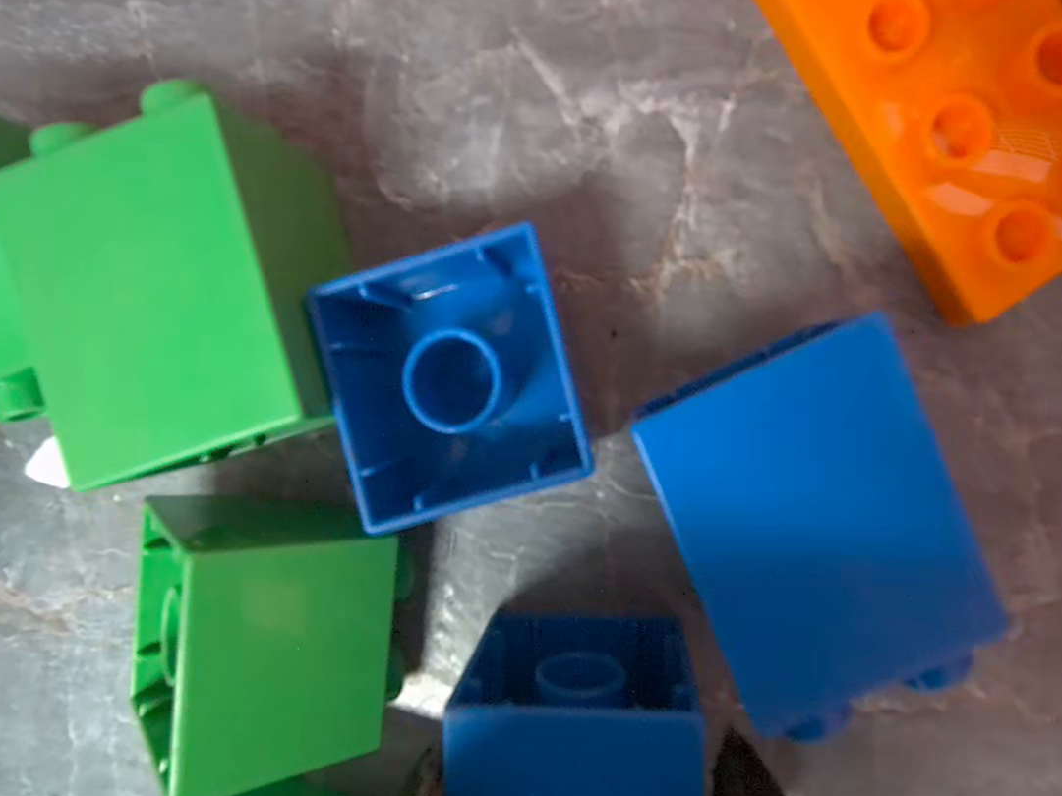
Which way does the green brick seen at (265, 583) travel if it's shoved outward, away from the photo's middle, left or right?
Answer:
left
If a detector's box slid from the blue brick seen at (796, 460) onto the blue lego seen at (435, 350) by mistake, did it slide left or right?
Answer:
left
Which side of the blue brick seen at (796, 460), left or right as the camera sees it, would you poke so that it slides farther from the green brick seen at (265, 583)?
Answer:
left
